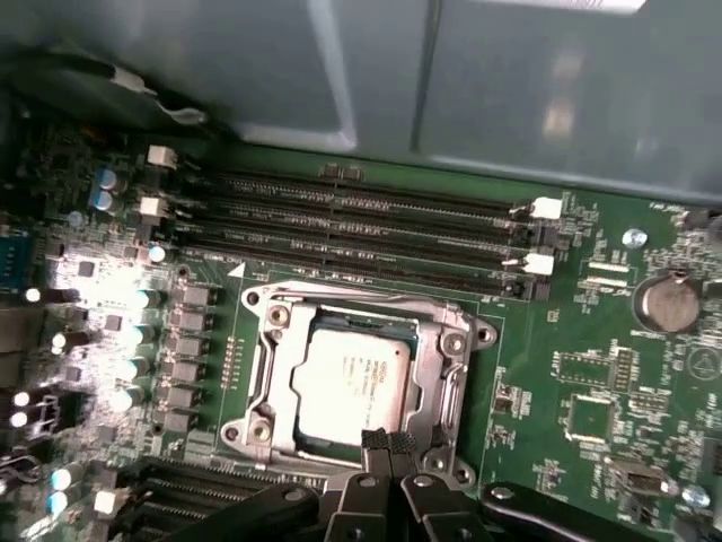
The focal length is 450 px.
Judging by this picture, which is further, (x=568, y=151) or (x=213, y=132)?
(x=213, y=132)

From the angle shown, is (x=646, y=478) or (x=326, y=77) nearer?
(x=326, y=77)

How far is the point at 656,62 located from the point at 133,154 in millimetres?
188

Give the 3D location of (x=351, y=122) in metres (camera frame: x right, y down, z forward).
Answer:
(-0.003, -0.053, 0.152)

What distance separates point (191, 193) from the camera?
0.183 meters

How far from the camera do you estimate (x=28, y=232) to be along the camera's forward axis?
7.56 inches

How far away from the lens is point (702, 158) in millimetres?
136

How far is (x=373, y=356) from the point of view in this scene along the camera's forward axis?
172 millimetres

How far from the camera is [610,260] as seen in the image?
17.5cm

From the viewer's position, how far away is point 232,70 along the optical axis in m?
0.133

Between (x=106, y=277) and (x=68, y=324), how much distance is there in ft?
0.086

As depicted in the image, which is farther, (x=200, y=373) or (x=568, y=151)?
(x=200, y=373)

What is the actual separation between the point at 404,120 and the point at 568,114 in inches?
1.87

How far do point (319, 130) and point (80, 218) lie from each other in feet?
0.359

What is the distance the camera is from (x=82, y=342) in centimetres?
18.6

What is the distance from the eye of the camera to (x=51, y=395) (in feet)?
0.588

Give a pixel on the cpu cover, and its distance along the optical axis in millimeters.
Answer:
(450,359), 173 millimeters

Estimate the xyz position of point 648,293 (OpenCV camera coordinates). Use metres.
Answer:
(0.109, 0.006, 0.167)
